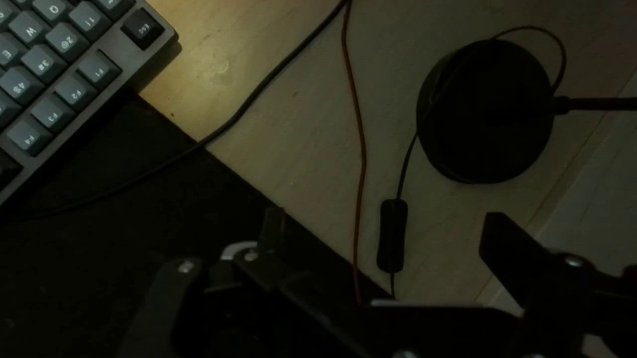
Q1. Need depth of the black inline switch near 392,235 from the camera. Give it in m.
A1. 0.304 m

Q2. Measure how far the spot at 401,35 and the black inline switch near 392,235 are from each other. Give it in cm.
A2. 16.3 cm

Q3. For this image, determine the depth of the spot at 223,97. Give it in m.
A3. 0.267 m

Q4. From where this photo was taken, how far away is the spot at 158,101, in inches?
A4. 10.1 in

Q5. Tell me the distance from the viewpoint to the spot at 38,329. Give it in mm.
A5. 258 mm

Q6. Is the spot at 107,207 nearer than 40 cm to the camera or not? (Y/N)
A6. Y

